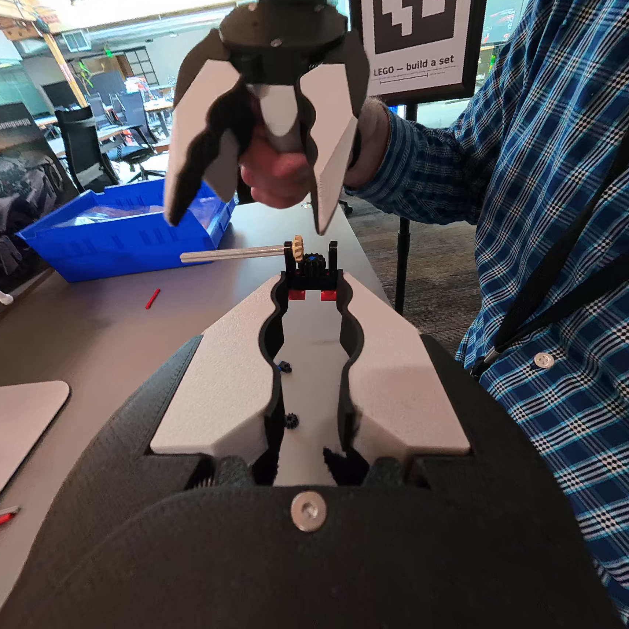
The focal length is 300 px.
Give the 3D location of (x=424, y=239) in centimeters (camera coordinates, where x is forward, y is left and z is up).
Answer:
(194.7, -72.8, 50.6)

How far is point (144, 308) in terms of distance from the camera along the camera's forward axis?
43.4cm

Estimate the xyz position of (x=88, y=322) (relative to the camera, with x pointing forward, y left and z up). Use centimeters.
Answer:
(42.6, 32.7, -0.9)

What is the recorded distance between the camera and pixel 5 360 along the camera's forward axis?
0.38 m

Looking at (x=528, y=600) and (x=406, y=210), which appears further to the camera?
(x=406, y=210)

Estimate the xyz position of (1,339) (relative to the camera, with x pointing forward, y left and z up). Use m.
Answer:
(0.421, 0.449, -0.034)

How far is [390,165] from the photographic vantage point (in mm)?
291

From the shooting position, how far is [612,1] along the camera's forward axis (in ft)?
0.51

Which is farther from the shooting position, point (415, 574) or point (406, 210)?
point (406, 210)

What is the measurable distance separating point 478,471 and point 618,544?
0.17m

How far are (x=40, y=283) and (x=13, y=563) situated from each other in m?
0.50

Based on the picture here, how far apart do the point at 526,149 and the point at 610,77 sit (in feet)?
0.20

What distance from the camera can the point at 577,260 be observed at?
0.17 meters

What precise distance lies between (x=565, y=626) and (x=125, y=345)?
433 millimetres

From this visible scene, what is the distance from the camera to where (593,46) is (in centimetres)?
16.1

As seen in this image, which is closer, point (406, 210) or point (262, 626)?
point (262, 626)

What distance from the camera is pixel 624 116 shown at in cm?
14.8

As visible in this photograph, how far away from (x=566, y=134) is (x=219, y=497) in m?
0.25

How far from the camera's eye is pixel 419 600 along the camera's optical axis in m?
0.04

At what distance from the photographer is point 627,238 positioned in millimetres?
147

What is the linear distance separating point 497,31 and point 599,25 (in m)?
4.39
